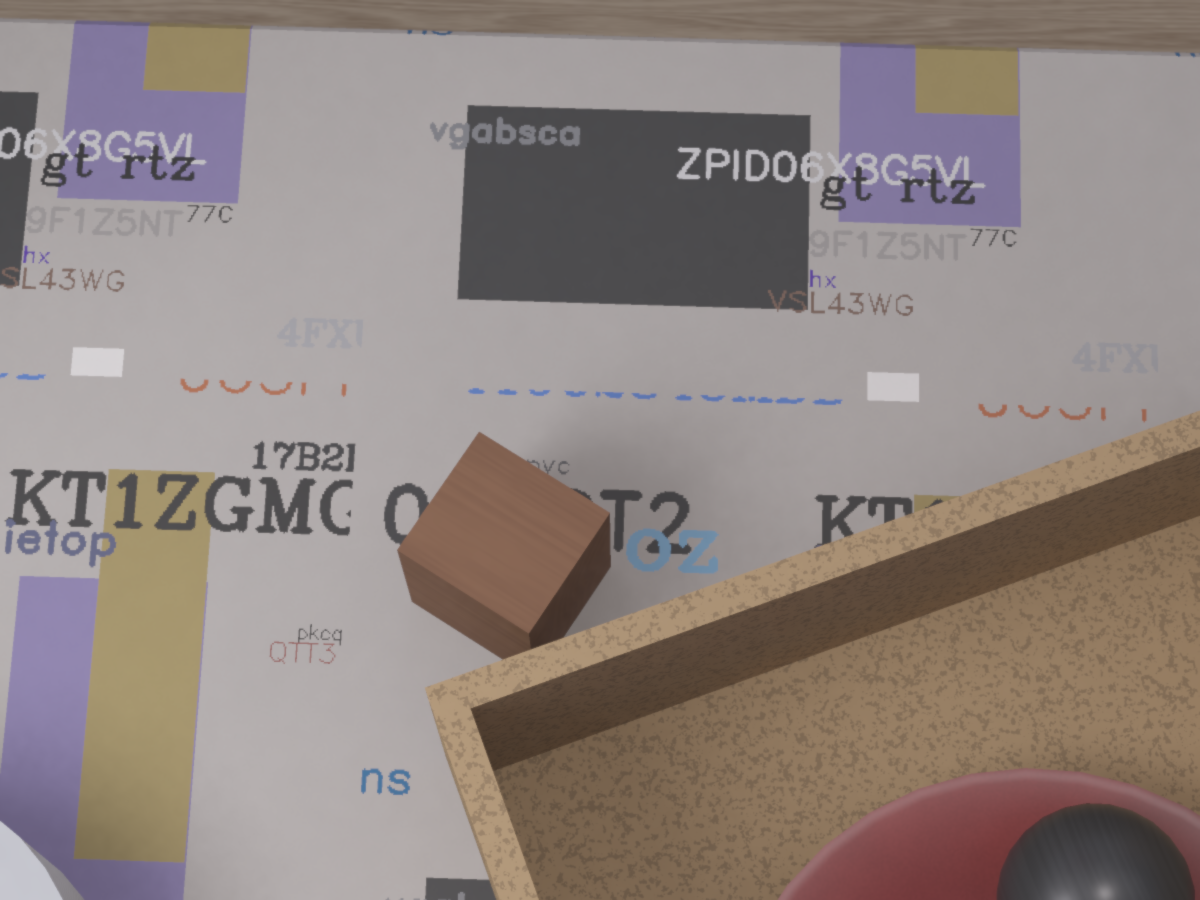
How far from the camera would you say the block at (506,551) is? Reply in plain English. I'd estimate 0.635 meters.
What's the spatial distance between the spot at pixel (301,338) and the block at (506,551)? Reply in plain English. Around 0.097 meters.
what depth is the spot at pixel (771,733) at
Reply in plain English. It's roughly 0.666 meters from the lens.
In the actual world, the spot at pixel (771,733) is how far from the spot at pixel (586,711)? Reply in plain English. I get 0.051 meters.
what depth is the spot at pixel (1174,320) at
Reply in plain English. It's 0.699 meters away.
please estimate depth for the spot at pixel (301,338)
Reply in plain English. Its depth is about 0.699 meters.
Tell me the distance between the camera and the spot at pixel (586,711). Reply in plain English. Somewhere near 0.640 meters.
